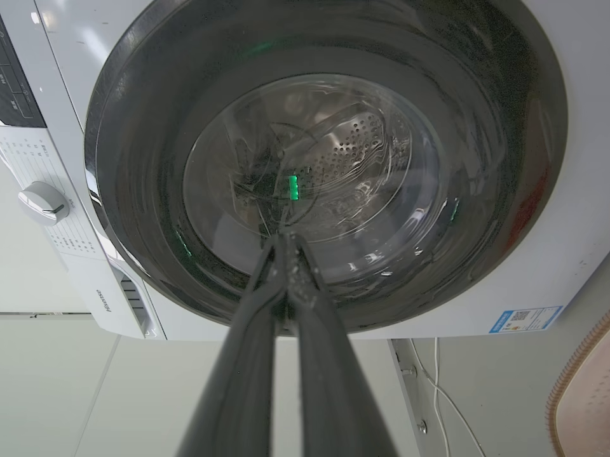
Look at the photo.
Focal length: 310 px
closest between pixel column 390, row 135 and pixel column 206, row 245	pixel column 390, row 135
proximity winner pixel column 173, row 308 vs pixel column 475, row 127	pixel column 475, row 127
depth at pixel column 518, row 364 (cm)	70.7
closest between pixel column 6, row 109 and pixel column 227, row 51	pixel column 227, row 51
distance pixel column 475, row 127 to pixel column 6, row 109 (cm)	48.0
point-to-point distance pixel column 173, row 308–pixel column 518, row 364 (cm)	73.2
